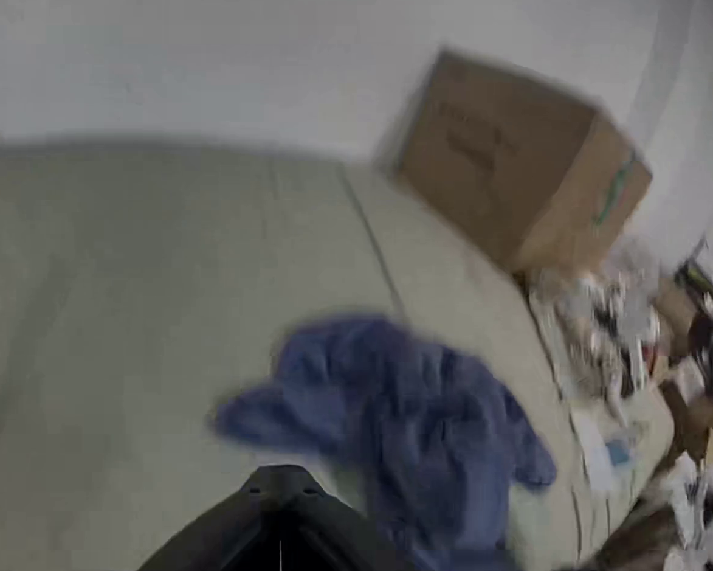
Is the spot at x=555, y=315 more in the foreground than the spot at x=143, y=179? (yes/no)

no

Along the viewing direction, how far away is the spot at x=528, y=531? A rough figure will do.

I'd say 31 cm.

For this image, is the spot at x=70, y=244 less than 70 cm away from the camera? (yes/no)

yes

